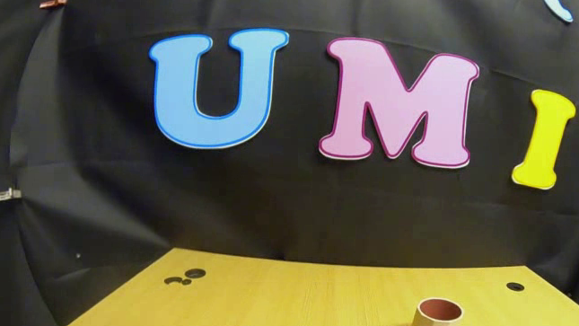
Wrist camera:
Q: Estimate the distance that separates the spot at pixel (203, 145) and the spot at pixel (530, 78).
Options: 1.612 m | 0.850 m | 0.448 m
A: 0.850 m
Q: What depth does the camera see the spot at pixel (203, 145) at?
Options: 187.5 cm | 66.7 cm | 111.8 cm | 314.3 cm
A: 66.7 cm
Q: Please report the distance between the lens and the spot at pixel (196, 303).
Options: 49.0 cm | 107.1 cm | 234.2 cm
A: 49.0 cm
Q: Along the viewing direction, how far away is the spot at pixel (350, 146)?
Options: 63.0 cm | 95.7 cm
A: 63.0 cm
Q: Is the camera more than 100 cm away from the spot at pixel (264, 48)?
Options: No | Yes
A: No
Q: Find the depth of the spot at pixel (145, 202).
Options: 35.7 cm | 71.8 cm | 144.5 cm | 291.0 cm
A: 71.8 cm
